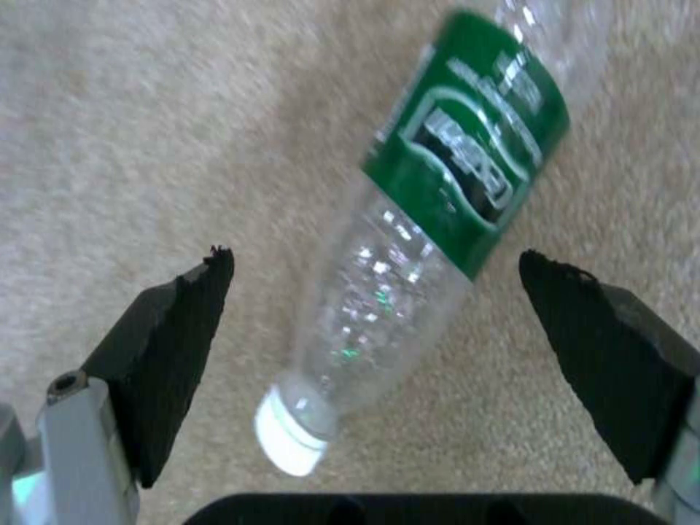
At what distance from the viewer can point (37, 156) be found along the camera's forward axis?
202mm

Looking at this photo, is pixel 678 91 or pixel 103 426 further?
pixel 678 91

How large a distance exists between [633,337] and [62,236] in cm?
25.8

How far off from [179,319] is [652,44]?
8.36 inches

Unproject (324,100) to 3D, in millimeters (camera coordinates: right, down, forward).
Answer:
(-13, -63, 180)

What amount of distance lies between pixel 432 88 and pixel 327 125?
7.4 centimetres

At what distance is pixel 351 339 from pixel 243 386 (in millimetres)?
80

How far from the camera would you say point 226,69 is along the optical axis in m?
0.187

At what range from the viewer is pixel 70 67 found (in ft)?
0.651

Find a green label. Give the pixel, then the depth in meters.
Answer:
[467,146], 0.112 meters

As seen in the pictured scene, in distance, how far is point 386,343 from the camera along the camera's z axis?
0.133m

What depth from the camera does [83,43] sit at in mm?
197

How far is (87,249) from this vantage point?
198 mm

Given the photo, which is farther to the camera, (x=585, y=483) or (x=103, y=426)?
(x=585, y=483)

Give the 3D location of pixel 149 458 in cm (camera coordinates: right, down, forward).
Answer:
(-4.4, 3.2, 7.8)

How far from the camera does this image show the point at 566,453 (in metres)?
0.166

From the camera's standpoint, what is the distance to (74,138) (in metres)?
0.199

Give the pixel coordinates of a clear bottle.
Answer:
(378, 292)
